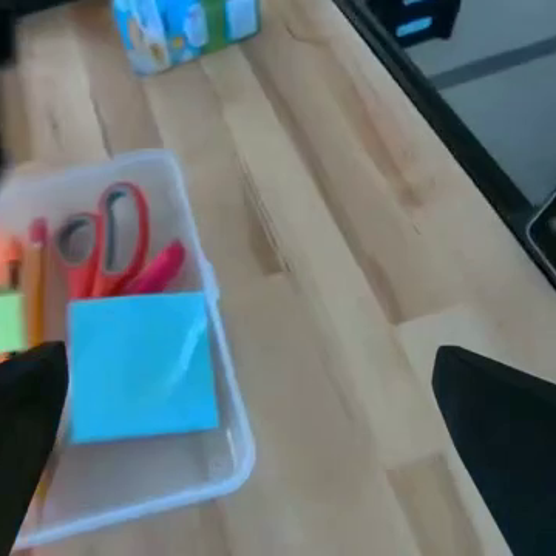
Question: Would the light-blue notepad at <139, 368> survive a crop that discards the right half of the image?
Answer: Yes

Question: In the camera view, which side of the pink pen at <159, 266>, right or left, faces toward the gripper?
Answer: Right

